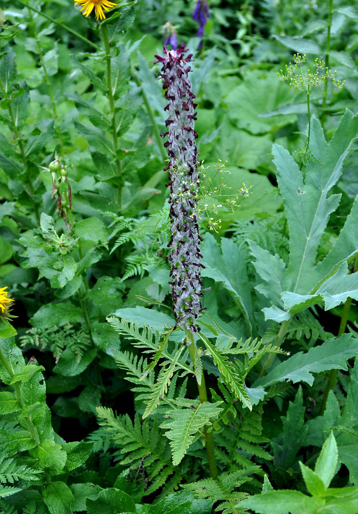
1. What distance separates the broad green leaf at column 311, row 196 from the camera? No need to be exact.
The estimated depth of the broad green leaf at column 311, row 196 from the camera is 69 centimeters.
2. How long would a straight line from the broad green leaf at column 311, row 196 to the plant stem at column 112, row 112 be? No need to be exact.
Measured in 3D, the distance from the broad green leaf at column 311, row 196 to the plant stem at column 112, row 112 is 22 centimeters.
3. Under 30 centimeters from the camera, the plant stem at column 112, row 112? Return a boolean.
False
